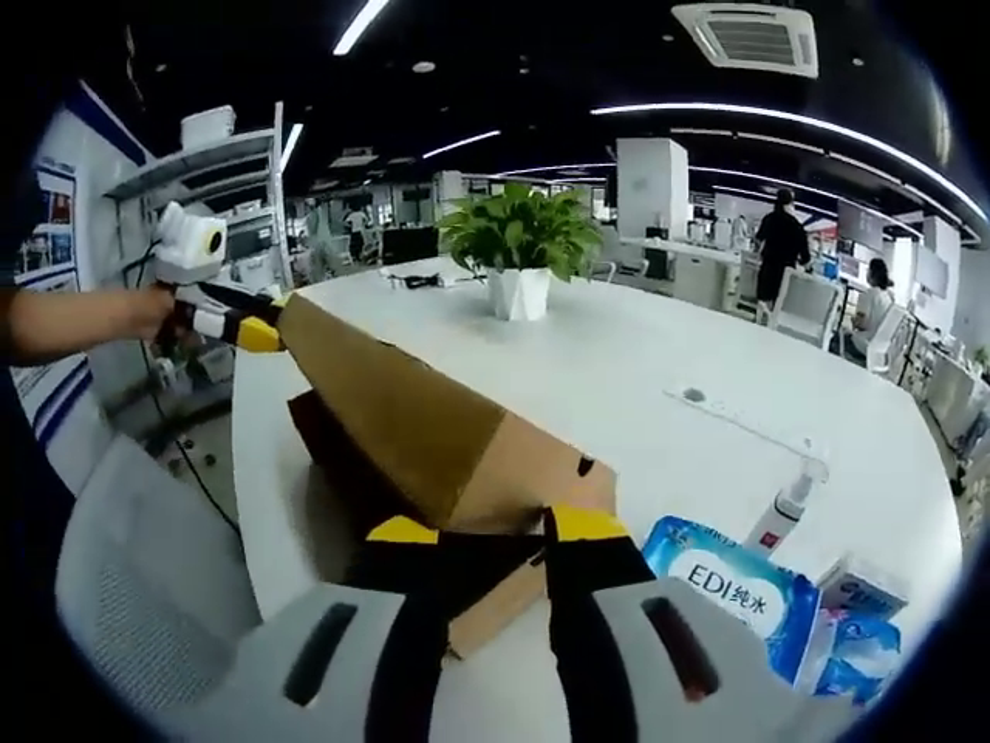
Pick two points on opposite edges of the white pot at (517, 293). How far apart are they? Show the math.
Physical span ≈ 13.6 cm
Edge pixels: (489, 294), (546, 294)
Span in the image = 546 − 489 = 57 px
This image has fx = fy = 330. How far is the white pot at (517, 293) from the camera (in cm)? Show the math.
Distance from the camera = focal length × physical span / span in the image = 330 × 13.6 / 57 = 78.7 cm
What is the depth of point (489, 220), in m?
0.659
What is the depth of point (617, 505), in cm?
28.4
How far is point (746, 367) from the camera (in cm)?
51.7
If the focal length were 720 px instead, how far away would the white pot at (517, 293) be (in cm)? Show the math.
Distance from the camera = focal length × physical span / span in the image = 720 × 13.6 / 57 = 171.8 cm
